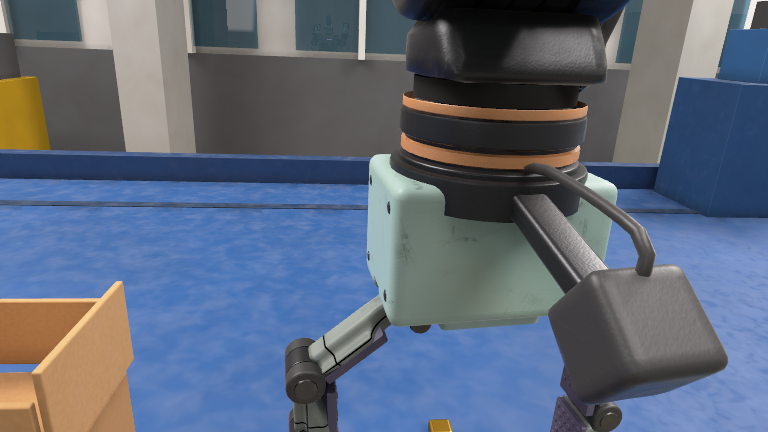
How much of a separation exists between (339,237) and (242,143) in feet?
9.788

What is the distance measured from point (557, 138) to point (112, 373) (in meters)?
0.532

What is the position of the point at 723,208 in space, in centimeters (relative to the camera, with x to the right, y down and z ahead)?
(109.7, -2.4, 163.0)

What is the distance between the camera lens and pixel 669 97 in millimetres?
3245

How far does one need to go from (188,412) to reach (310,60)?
353.6 cm

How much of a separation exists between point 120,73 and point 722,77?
2.948 metres

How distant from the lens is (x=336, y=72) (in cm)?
394.8

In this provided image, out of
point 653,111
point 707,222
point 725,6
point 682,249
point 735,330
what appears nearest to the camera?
point 735,330

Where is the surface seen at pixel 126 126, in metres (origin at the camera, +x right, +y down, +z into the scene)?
(-1.538, -0.534, 3.013)

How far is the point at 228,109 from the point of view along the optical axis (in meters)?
3.975

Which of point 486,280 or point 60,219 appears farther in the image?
point 60,219

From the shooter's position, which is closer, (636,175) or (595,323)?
(595,323)

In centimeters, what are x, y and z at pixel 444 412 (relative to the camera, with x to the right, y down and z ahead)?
(8.7, 28.2, 72.4)

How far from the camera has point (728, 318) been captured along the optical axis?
101.6cm

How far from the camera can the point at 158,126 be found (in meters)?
3.028

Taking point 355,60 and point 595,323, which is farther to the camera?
point 355,60

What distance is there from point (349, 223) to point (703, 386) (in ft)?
3.020

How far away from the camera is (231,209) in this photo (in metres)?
1.522

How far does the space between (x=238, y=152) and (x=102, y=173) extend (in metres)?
2.380

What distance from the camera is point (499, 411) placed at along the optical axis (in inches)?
28.78

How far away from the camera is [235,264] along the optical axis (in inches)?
45.70

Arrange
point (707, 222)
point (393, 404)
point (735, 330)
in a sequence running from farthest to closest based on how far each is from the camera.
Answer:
point (707, 222) → point (735, 330) → point (393, 404)

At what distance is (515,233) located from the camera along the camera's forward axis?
16.6cm
